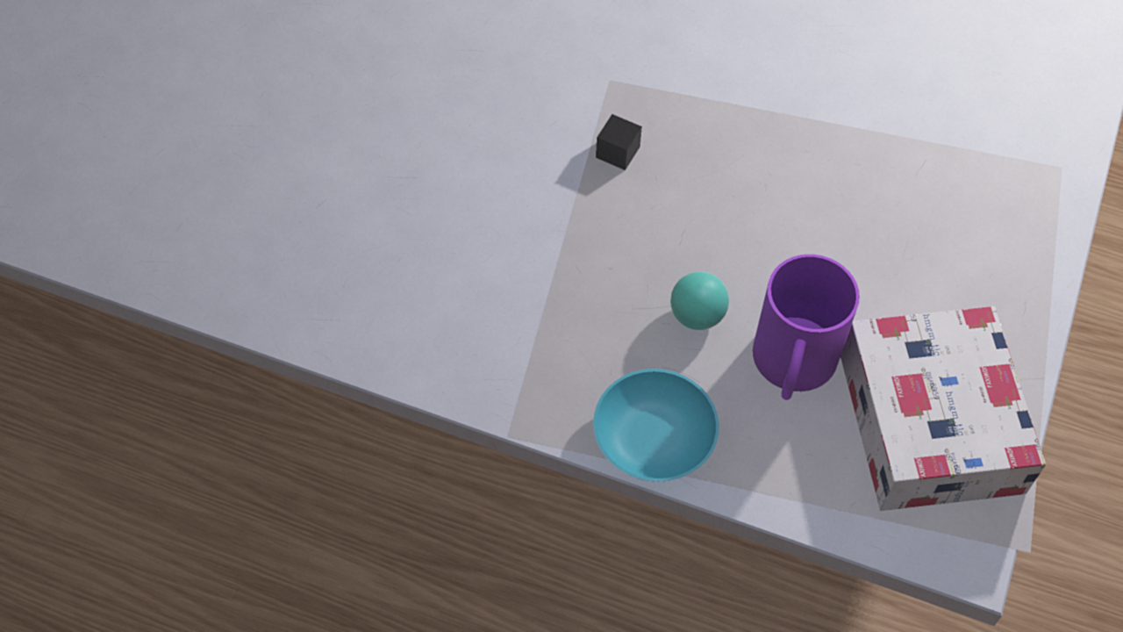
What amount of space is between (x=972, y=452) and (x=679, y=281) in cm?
31.6

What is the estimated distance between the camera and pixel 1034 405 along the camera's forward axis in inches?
56.58

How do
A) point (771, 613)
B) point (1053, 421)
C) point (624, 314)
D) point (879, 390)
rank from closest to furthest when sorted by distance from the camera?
1. point (879, 390)
2. point (624, 314)
3. point (771, 613)
4. point (1053, 421)

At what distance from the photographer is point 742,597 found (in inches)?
83.34

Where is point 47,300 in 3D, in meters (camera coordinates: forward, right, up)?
(2.353, -0.802, 0.024)

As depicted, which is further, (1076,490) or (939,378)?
(1076,490)

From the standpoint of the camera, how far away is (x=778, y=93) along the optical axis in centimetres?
163.1

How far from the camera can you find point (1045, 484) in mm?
2213

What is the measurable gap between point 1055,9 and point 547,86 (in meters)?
0.585

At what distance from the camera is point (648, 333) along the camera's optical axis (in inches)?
57.97

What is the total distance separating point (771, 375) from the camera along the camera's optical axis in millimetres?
1435

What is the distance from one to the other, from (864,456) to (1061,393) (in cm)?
100.5

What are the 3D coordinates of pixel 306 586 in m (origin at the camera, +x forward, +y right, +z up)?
(2.116, -0.358, -0.380)

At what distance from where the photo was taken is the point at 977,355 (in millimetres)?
1391

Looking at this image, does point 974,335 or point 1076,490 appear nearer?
point 974,335

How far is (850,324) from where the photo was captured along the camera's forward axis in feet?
4.488

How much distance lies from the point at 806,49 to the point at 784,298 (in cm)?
35.8
